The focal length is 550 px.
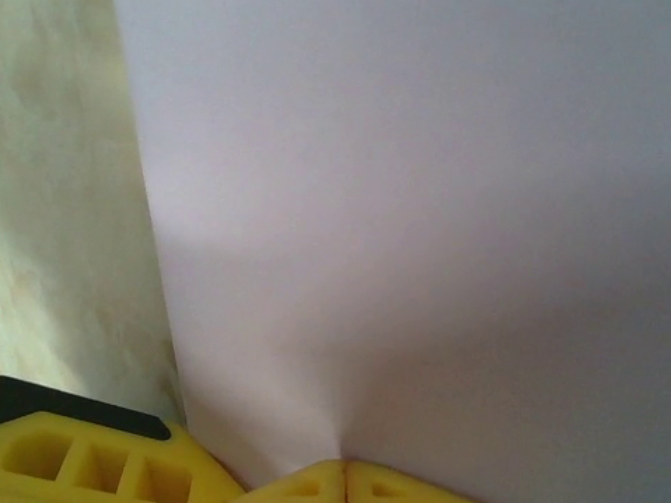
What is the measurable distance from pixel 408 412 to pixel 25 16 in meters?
0.154

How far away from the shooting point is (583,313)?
0.062 meters

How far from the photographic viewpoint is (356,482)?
0.079m

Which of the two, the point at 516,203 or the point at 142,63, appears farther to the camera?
the point at 142,63

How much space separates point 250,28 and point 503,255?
2.17 inches

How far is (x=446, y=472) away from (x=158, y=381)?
0.083 meters

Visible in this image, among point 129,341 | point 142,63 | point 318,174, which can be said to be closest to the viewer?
point 318,174

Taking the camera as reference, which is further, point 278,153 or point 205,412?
point 205,412

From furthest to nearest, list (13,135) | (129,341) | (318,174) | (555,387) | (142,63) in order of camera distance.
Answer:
(13,135), (129,341), (142,63), (318,174), (555,387)

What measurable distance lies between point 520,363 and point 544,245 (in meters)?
0.015

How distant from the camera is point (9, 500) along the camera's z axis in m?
0.089

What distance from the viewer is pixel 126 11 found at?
0.389 ft

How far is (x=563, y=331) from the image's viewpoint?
0.064 meters

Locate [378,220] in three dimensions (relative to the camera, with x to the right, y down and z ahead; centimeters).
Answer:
(0.6, -0.4, 8.0)

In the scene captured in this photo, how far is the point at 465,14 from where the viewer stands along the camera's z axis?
66 mm

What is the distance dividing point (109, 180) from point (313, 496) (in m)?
0.096

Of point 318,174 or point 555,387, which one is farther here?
point 318,174

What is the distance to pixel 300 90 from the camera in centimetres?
8.5

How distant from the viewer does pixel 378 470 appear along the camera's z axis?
83 mm

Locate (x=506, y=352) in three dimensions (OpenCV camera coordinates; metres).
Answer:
(0.022, 0.013, 0.069)

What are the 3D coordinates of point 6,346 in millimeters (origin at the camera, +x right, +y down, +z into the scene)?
(-135, 39, 223)

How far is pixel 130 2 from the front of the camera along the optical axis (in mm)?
116

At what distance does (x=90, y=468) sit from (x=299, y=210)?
6.5cm
